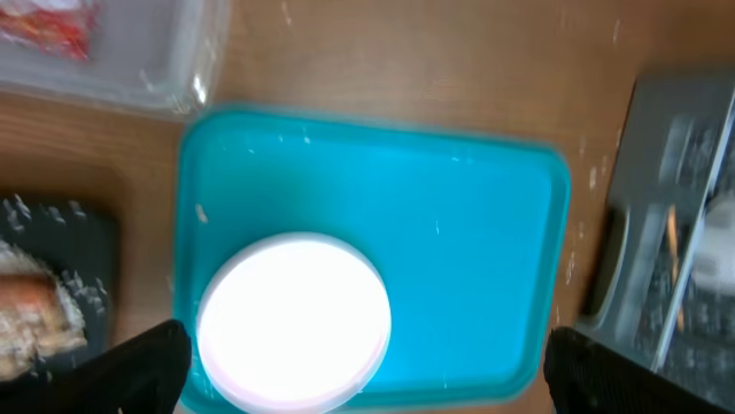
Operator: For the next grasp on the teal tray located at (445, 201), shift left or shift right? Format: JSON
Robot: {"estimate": "right"}
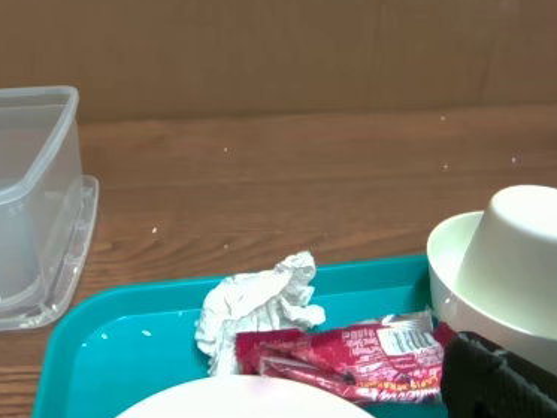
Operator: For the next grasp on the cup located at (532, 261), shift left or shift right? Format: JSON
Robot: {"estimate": "right"}
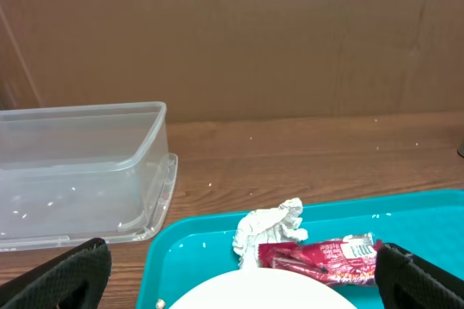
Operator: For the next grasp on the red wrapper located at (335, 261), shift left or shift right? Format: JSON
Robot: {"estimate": "right"}
